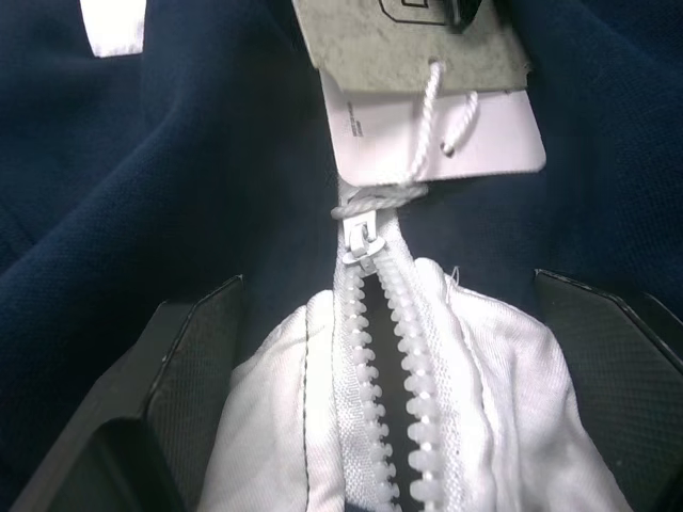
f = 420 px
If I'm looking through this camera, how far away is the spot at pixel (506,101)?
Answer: It's about 11.4 cm away.
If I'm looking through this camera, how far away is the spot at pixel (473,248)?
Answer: It's about 10.3 cm away.
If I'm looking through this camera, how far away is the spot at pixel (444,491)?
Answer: It's about 6.6 cm away.
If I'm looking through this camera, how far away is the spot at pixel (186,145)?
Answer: It's about 8.8 cm away.
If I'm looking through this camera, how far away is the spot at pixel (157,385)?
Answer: It's about 6.2 cm away.
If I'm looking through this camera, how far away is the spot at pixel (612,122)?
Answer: It's about 9.2 cm away.
